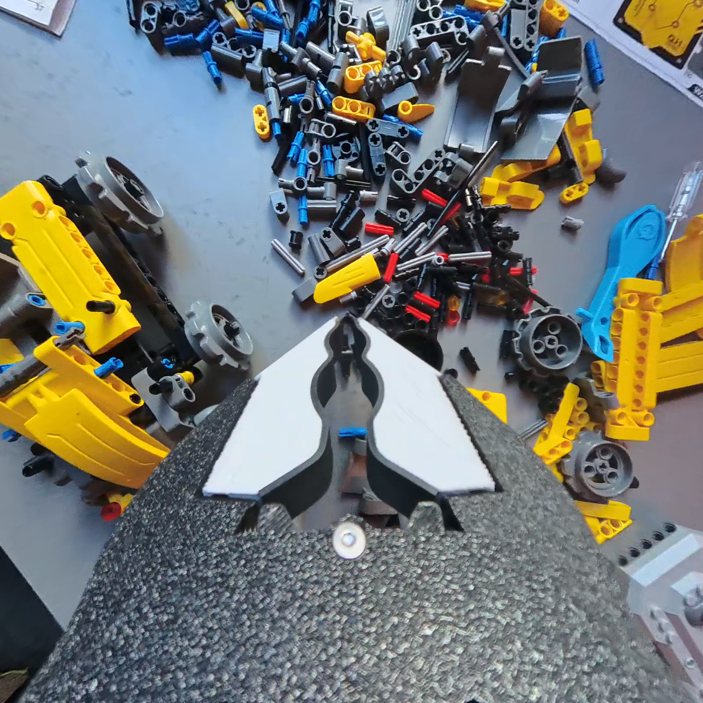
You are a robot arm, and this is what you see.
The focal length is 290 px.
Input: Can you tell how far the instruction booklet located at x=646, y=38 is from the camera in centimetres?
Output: about 17.4cm
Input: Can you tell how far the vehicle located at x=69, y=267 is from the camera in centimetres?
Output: about 12.3cm
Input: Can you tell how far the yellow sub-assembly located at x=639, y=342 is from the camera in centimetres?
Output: about 16.7cm
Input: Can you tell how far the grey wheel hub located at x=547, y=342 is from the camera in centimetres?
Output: about 17.0cm
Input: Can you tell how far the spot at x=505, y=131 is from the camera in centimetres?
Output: about 16.3cm
